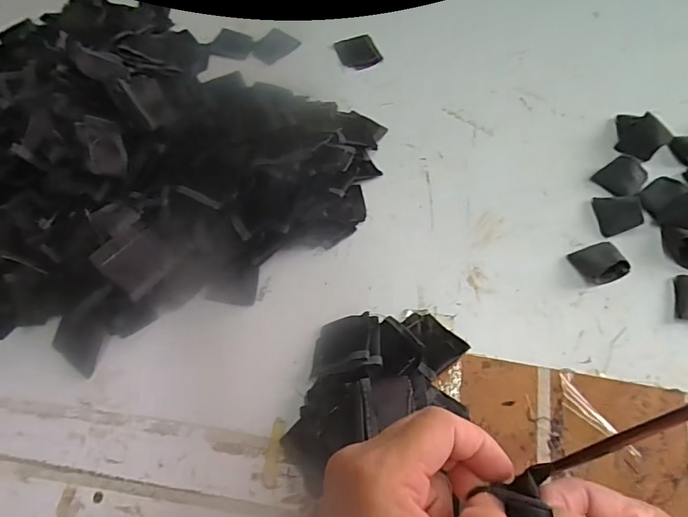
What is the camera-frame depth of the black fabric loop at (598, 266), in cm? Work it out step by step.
Opposite edges: (566, 257), (630, 269)
True size across the view ≈ 5.8 cm
Size in the image = √((630 - 566)² + (269 - 257)²) = 65 px
Focal length ≈ 470 px
Depth = focal length · true size / size in the image = 470 · 5.8 / 65 = 41.9 cm
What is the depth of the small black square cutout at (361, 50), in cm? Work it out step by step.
Opposite edges: (339, 61), (375, 45)
True size across the view ≈ 4.8 cm
Size in the image = √((375 - 339)² + (61 - 45)²) = 39 px
Depth = focal length · true size / size in the image = 470 · 4.8 / 39 = 57.8 cm
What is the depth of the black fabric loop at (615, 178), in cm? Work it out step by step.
Opposite edges: (603, 166), (640, 190)
True size across the view ≈ 4.3 cm
Size in the image = √((640 - 603)² + (190 - 166)²) = 44 px
Depth = focal length · true size / size in the image = 470 · 4.3 / 44 = 45.9 cm
